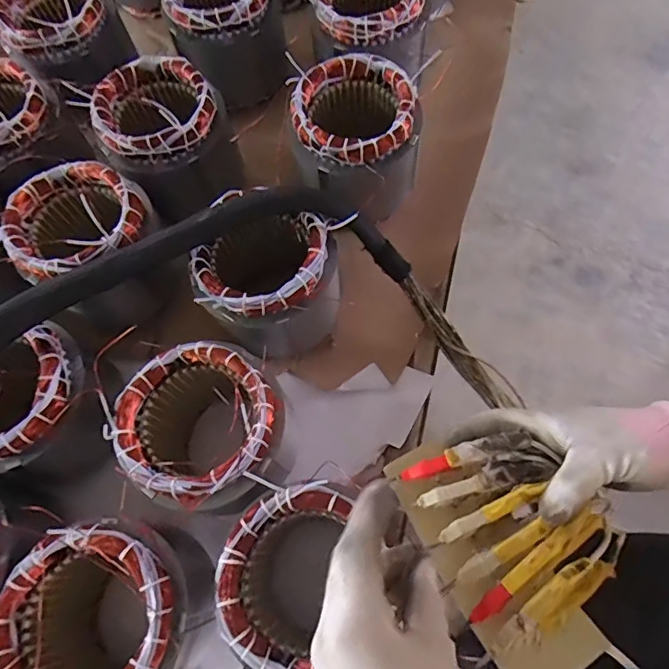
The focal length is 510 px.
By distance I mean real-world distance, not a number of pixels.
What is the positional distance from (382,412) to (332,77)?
0.40 metres

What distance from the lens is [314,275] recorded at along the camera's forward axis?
1.634 feet

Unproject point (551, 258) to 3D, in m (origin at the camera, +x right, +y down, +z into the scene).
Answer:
(0.727, -0.255, 1.695)

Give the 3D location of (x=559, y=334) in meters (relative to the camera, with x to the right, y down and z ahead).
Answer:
(0.690, 0.001, 1.551)

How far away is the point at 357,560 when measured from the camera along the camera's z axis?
0.28 meters

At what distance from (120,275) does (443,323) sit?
360 mm

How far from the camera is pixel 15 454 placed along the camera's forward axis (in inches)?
18.40

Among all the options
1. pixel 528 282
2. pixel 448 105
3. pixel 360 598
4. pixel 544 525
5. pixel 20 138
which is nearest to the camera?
pixel 360 598

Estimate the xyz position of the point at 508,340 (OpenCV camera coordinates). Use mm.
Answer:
(527, 20, 1529)

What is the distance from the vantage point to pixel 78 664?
49.9cm

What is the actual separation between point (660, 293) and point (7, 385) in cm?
177.5

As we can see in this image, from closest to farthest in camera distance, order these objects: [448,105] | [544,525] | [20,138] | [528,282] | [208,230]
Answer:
1. [544,525]
2. [208,230]
3. [20,138]
4. [448,105]
5. [528,282]

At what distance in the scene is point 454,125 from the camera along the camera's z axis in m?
0.69

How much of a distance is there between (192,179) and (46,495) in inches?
16.18

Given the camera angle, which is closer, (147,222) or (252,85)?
(147,222)

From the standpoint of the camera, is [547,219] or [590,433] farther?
[547,219]

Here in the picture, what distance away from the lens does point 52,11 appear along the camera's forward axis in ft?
2.12

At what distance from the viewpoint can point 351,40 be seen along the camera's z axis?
0.65m

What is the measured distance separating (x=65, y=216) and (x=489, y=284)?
134.6 centimetres

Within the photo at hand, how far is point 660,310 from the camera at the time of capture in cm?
157.3

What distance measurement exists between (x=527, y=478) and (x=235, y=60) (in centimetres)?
65.9

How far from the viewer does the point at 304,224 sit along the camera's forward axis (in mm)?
531

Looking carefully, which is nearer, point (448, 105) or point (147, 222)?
point (147, 222)
